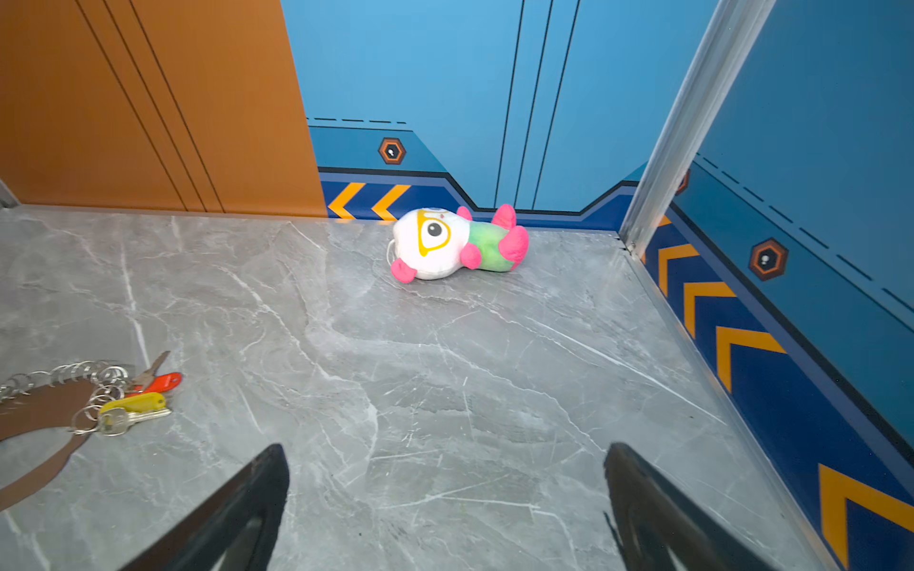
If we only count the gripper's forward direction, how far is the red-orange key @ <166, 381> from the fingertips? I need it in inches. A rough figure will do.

Roughly 8 inches

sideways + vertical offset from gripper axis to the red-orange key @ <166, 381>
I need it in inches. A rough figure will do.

Left: 12 inches; down: 7 inches

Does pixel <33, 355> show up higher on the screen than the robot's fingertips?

Yes

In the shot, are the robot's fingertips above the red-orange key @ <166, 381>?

No

